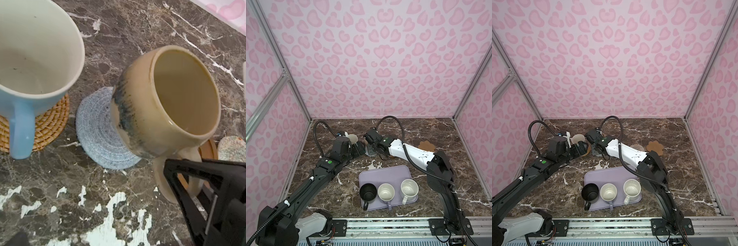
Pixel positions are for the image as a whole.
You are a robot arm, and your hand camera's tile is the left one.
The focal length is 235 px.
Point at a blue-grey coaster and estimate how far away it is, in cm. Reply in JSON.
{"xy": [100, 134], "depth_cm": 29.9}
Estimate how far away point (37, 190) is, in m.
0.25
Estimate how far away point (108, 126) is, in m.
0.31
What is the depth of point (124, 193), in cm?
30.2
